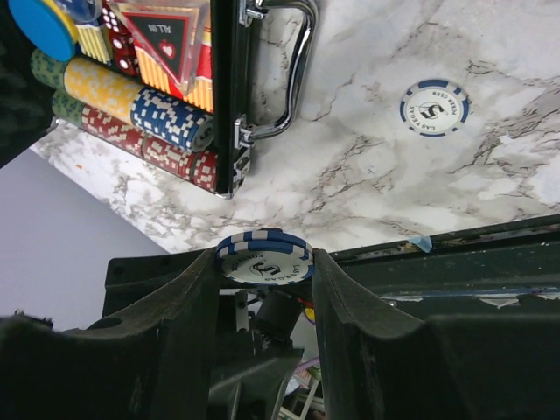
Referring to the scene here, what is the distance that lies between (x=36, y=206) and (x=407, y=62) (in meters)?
0.674

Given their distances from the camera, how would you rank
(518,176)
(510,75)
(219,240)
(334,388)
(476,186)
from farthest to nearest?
(219,240) > (476,186) > (518,176) > (510,75) > (334,388)

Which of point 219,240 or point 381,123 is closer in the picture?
point 381,123

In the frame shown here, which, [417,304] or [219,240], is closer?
[417,304]

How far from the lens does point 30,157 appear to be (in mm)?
627

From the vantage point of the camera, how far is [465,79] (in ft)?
0.630

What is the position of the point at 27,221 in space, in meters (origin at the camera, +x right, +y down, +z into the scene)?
(-0.456, 0.018, 0.608)

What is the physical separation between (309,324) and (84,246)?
45.2 centimetres

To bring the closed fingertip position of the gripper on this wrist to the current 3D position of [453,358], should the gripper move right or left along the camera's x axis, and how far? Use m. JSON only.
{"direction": "right", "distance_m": 0.022}

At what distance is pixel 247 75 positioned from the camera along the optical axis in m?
0.235

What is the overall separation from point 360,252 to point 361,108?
0.629 feet

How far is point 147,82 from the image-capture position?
0.270m

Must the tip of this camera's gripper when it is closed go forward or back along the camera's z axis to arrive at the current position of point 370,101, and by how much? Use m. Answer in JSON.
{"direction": "forward", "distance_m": 0.081}

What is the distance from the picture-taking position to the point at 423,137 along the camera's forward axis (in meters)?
0.233

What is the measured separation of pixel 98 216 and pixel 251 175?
0.460 metres

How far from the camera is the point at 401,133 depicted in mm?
238

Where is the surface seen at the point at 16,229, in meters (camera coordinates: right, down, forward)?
(-0.467, 0.031, 0.596)

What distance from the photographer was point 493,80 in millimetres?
187

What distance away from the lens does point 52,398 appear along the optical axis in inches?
1.55

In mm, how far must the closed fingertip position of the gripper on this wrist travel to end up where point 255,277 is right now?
11

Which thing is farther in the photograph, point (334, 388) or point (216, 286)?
point (216, 286)

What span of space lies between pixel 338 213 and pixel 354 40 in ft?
0.568

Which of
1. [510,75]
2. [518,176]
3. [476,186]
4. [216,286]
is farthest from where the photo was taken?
[476,186]

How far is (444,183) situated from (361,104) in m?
0.087

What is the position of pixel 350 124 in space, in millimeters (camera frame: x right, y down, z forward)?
(50, -64, 252)

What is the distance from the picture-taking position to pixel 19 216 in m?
0.603

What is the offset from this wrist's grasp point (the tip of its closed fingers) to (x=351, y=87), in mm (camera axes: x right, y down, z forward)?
(52, -103, 79)
